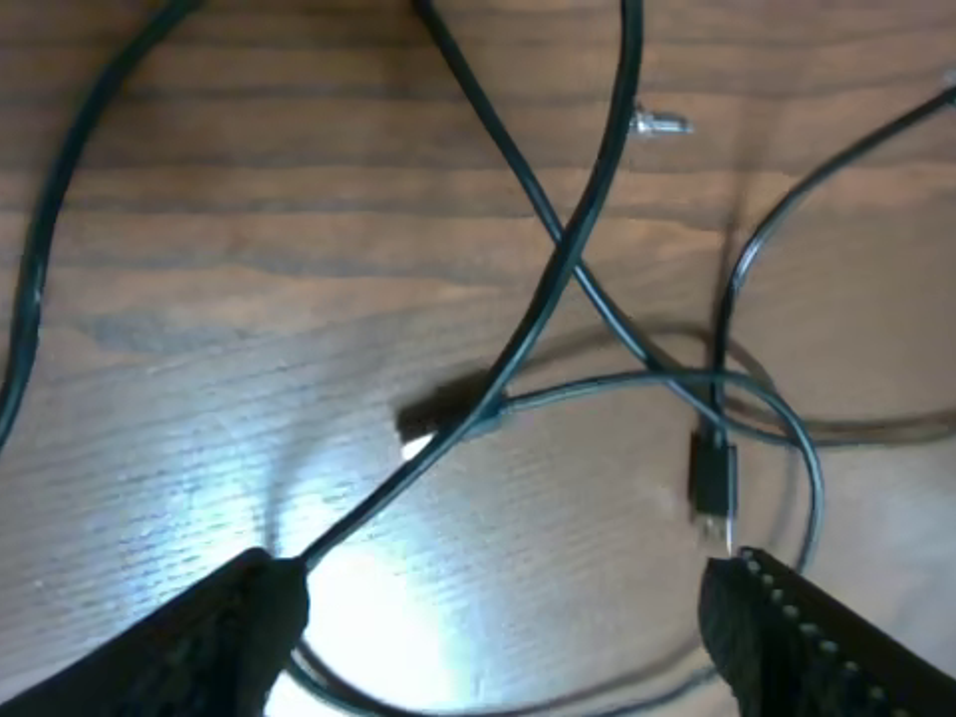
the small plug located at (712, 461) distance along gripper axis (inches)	5.0
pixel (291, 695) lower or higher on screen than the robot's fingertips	lower
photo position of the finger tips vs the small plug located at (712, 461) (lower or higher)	lower
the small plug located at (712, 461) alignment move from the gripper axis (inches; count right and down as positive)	3.0, 2.6
